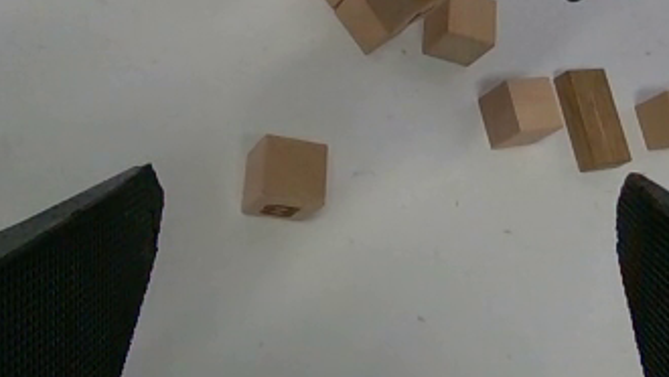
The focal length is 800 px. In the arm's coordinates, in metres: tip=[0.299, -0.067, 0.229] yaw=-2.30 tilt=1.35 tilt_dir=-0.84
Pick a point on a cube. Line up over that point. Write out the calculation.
Cube: pixel (284, 187)
Going straight down, the gripper lands at: (173, 335)
Offset right in the picture ≈ 0.035 m
Offset up in the picture ≈ 0.062 m
Picture right, in the arm's axes = (cos(yaw), sin(yaw)) = (cos(-2.30), sin(-2.30)) = (-0.666, -0.746)
Picture up, in the arm's axes = (-sin(yaw), cos(yaw)) = (0.746, -0.666)
Move = offset right × picture right + offset up × picture up = 0.035 × (-0.666, -0.746) + 0.062 × (0.746, -0.666) = (0.023, -0.067) m
Goal = tip + move = (0.299, -0.067) + (0.023, -0.067) = (0.322, -0.134) m
Distance to move = √(0.023² + (-0.067)²) = 0.071 m
Lined up before the move (within 0.02 m)? 0.071 ≥ 0.02, so no
